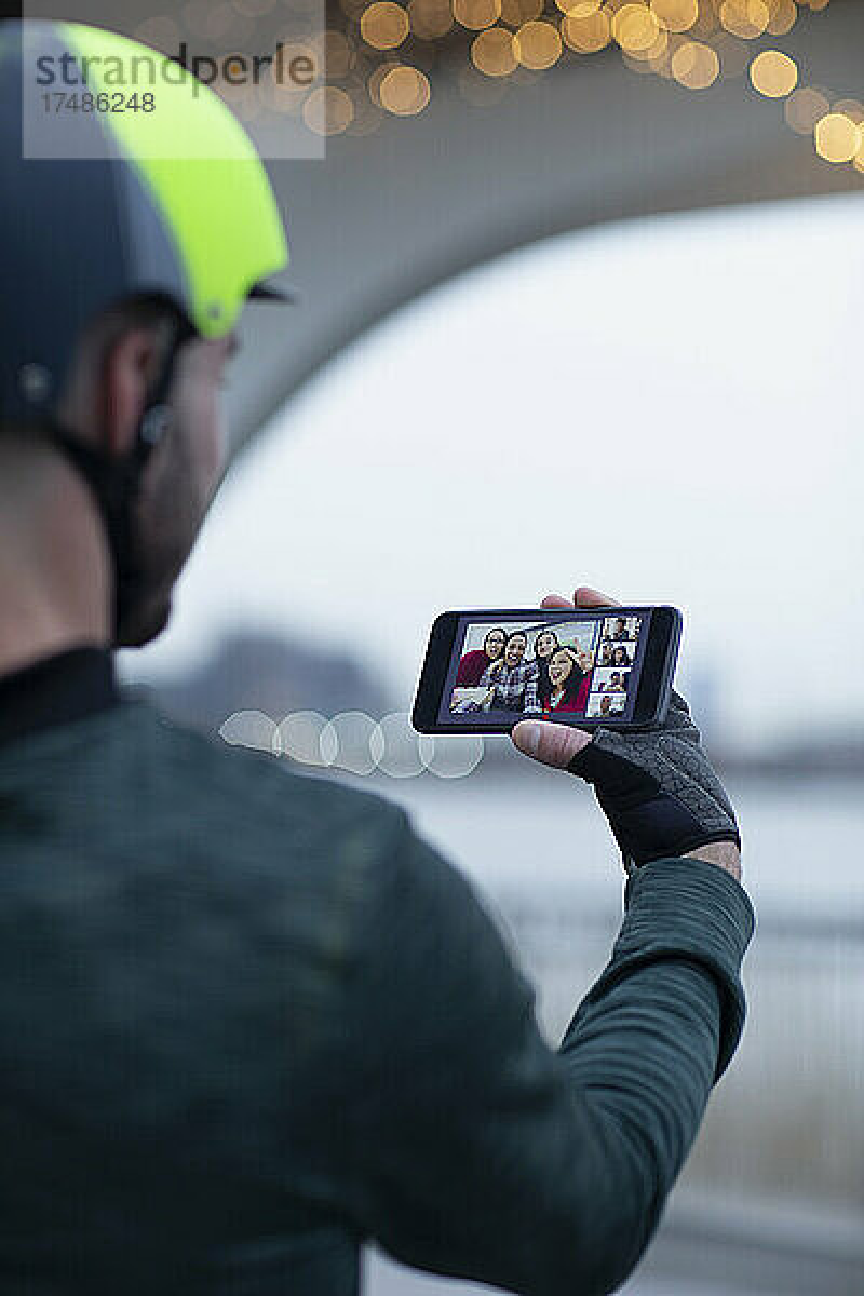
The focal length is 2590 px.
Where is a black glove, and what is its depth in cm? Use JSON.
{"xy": [657, 789], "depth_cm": 133.3}
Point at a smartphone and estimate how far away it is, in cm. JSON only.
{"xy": [547, 668], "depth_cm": 143.2}
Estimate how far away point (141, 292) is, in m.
1.083
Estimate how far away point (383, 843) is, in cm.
105.6
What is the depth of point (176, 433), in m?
1.110
